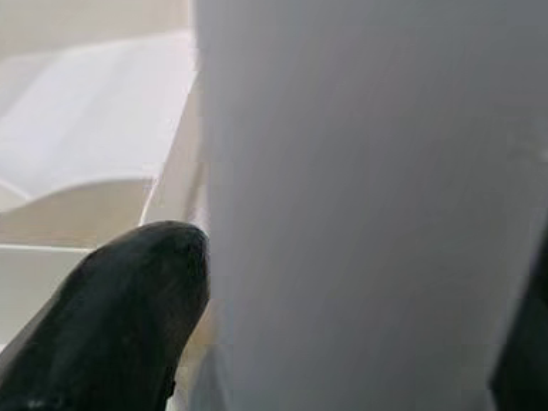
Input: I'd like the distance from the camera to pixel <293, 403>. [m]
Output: Somewhere near 0.067 m.
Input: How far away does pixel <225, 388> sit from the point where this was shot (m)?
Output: 0.080 m or so.
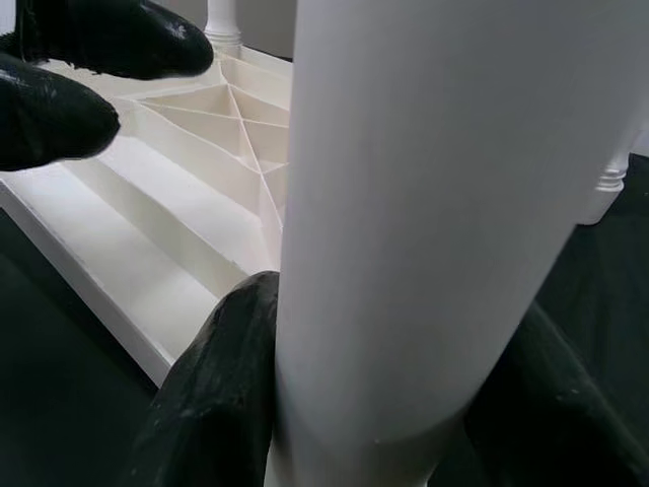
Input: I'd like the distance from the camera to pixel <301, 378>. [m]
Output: Somewhere near 0.060 m.
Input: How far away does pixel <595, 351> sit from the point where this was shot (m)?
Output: 0.248 m or so.
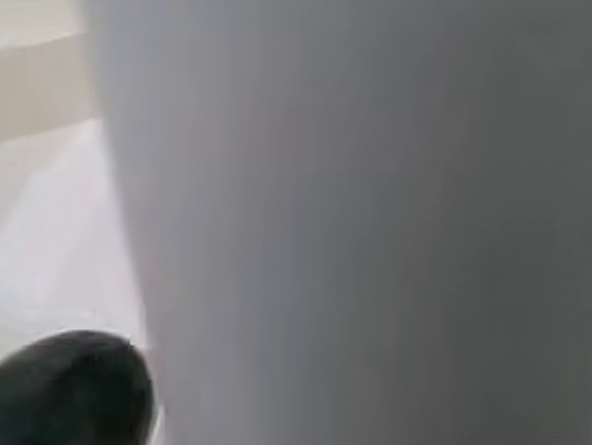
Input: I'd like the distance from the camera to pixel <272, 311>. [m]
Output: Somewhere near 0.056 m.
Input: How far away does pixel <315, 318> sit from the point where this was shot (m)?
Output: 0.055 m or so.
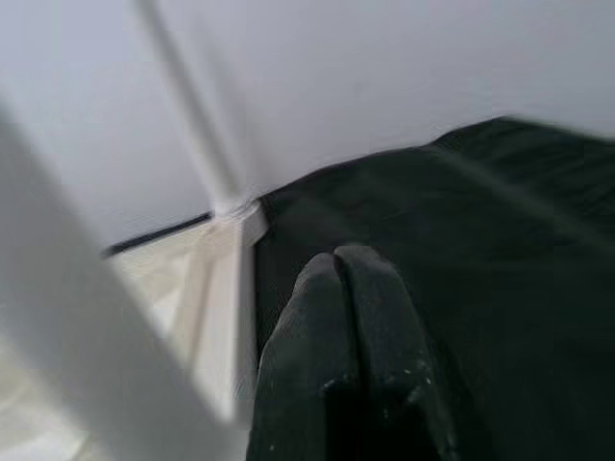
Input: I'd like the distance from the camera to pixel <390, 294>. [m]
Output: Somewhere near 0.069 m.
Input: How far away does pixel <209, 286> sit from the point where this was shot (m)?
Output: 0.351 m or so.
